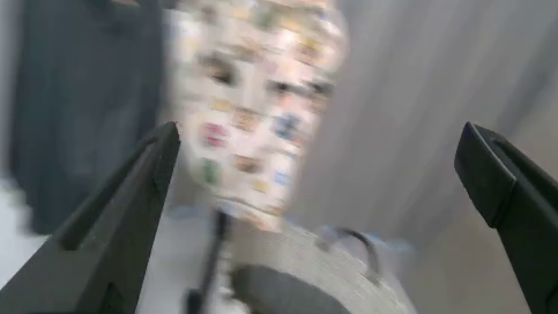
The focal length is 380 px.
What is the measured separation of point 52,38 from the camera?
58.6 cm

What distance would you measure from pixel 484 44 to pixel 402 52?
1.047 feet

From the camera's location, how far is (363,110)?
145.5cm

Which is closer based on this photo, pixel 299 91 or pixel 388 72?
pixel 299 91

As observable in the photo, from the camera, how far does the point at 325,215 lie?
5.709 ft

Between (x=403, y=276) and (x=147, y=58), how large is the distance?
5.335 ft

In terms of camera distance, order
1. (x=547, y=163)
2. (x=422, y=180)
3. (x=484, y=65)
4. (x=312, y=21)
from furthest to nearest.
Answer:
(x=422, y=180) → (x=484, y=65) → (x=547, y=163) → (x=312, y=21)

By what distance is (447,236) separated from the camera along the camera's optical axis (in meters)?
1.59

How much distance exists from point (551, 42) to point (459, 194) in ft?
2.30

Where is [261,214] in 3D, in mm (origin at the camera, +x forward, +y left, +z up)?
(684, 31, -103)

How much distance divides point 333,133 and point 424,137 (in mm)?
411

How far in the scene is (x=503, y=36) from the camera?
1.35m

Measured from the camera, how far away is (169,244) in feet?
4.45

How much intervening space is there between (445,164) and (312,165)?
61.3cm

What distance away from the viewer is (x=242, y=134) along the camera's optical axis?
0.66m

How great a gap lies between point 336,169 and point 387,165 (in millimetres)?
232

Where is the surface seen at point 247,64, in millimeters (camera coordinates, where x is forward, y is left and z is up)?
(628, 53, 157)

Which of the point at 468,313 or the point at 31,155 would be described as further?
the point at 468,313

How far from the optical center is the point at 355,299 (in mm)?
907

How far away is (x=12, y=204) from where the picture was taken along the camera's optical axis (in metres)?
1.28

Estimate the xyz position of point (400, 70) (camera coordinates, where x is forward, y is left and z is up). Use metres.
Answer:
(1.394, -0.461, 0.328)

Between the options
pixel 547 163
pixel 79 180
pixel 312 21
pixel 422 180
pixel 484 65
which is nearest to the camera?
pixel 312 21

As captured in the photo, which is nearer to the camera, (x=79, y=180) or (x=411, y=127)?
(x=79, y=180)
